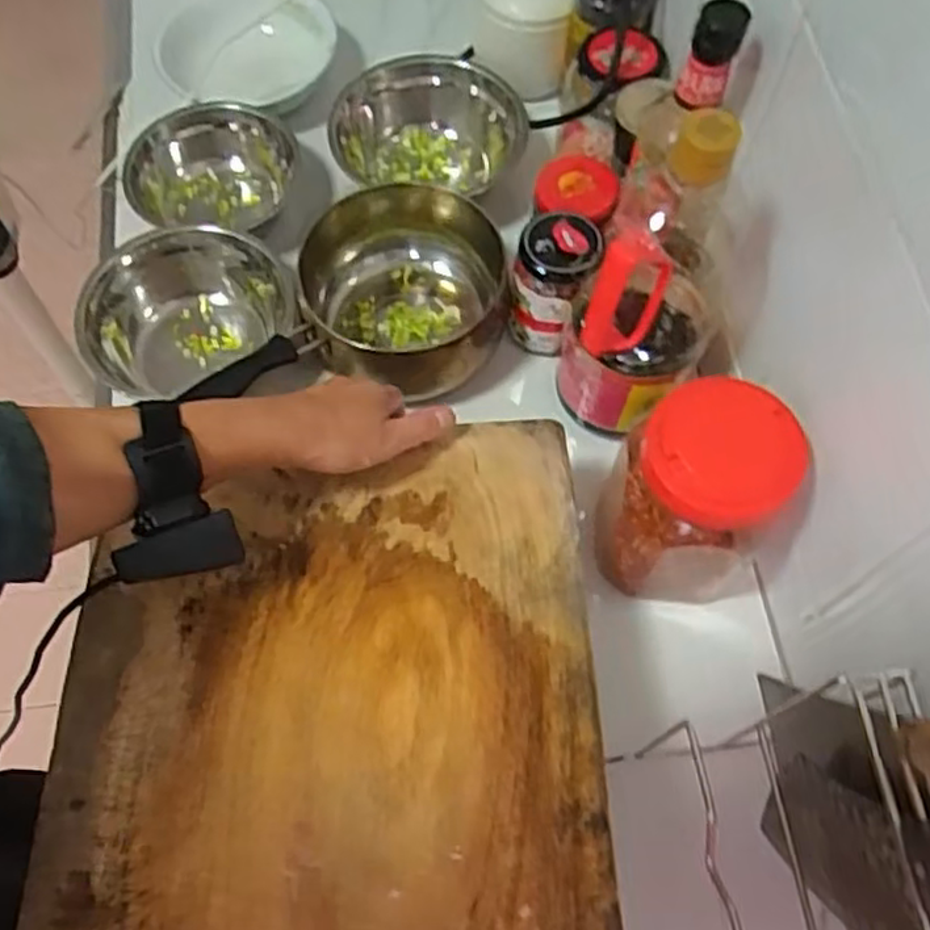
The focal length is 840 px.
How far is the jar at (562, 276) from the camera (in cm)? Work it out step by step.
Edges: (585, 217), (523, 350)
Real span ≈ 11.5 cm
Span in pixels = sqrt((585 - 523)^2 + (350 - 217)^2) = 147 px
Depth = focal length * real span / span in pixels = 840 * 11.5 / 147 = 65.7 cm
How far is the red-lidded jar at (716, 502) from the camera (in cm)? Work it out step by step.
Edges: (604, 576), (785, 403)
Real span ≈ 17.1 cm
Span in pixels = sqrt((785 - 604)^2 + (576 - 403)^2) = 250 px
Depth = focal length * real span / span in pixels = 840 * 17.1 / 250 = 57.5 cm
